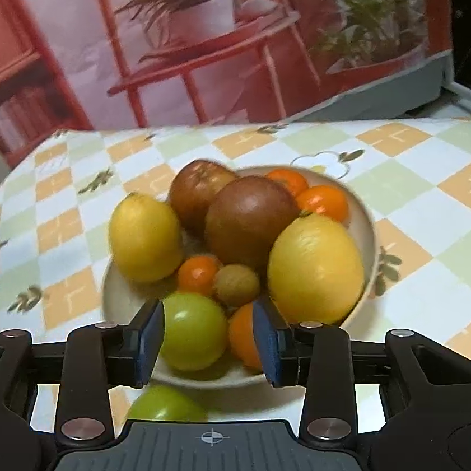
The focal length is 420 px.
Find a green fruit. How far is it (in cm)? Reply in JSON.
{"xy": [196, 326], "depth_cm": 22.9}
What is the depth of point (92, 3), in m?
0.747
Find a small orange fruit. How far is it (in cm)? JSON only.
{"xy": [243, 346], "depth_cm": 22.3}
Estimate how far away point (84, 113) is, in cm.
86.0
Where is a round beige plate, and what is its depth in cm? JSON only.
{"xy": [121, 298], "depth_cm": 30.6}
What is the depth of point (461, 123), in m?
0.356
